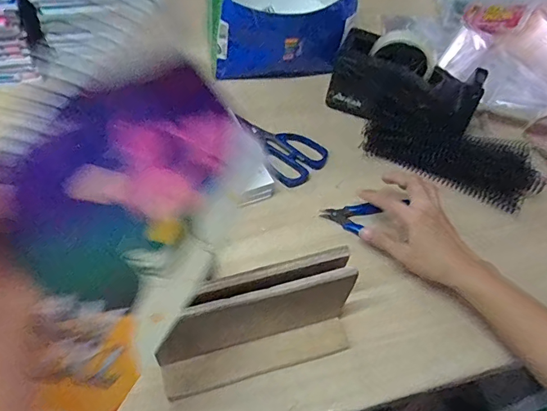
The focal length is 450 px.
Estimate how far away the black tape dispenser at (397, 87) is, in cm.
61.5
